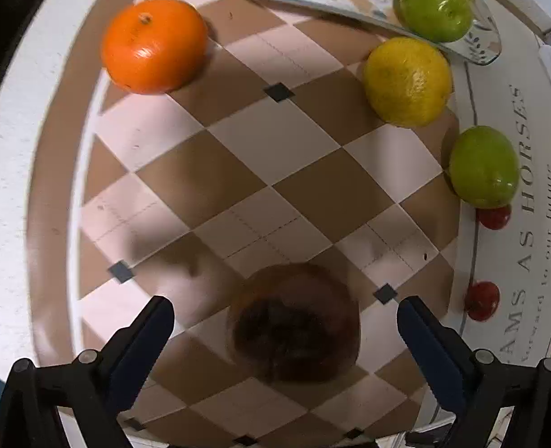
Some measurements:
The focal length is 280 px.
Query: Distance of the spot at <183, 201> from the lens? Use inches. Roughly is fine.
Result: roughly 6 in
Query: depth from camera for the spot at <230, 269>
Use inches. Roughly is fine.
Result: roughly 6 in
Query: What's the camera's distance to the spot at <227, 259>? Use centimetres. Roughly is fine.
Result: roughly 16 cm
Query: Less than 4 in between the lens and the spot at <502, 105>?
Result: no
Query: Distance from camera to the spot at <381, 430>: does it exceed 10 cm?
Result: yes
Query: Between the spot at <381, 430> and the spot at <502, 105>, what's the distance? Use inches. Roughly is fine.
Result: roughly 13 in
